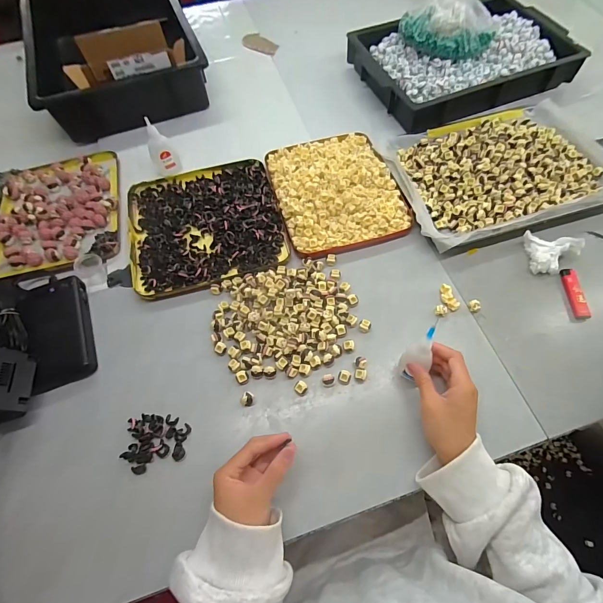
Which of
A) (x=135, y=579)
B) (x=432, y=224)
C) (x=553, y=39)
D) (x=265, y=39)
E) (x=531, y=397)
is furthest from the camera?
(x=265, y=39)

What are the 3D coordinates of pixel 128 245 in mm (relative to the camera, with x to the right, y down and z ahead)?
(-276, -87, 549)

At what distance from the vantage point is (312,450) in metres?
0.39

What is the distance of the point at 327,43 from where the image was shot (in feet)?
2.70

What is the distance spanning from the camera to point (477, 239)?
0.49 metres

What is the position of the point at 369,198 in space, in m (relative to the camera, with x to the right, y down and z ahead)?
(0.116, -0.171, 0.561)

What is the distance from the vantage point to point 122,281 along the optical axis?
1.745 ft

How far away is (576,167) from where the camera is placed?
542mm

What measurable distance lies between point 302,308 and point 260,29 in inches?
31.40

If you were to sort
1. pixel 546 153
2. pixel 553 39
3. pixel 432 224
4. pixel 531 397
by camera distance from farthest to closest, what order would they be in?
pixel 553 39
pixel 546 153
pixel 432 224
pixel 531 397

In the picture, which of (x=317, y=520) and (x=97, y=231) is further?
(x=97, y=231)

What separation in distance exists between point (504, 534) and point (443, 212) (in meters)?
0.44

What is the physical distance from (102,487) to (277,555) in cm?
22.3

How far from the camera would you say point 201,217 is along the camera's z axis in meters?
0.56

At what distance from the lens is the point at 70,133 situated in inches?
26.14

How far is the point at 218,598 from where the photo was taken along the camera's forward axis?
0.27 m

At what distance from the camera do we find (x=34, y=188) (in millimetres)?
628

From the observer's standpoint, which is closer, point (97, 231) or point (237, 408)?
point (237, 408)

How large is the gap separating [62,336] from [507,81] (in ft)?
2.81

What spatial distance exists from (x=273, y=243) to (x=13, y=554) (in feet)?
1.58

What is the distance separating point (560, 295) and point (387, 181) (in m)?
0.32

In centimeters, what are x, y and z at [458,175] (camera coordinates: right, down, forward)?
(26.3, -20.7, 55.1)

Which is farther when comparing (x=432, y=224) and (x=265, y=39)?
(x=265, y=39)
